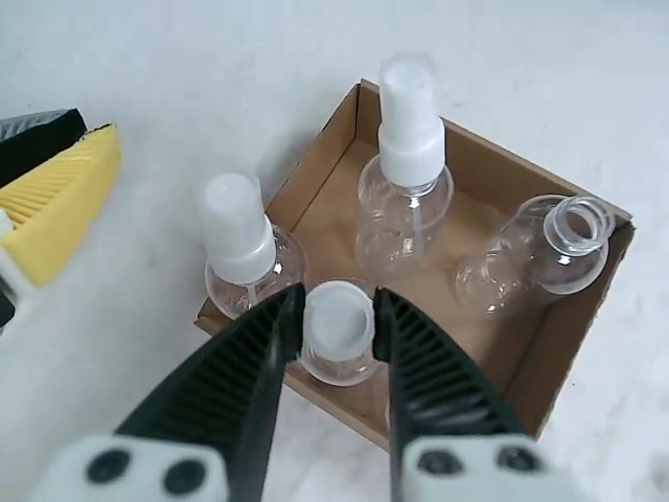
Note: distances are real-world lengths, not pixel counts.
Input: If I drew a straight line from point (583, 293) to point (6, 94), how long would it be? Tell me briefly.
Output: Around 37 centimetres, point to point.
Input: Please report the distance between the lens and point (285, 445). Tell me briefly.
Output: The camera is 25 centimetres from point (285, 445).
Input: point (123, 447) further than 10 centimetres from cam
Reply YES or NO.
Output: NO
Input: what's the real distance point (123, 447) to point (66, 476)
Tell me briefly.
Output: About 1 centimetre apart.
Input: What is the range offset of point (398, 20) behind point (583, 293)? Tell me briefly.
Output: I'd say 10 centimetres.
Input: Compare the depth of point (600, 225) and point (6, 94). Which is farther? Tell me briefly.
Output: I think point (6, 94).
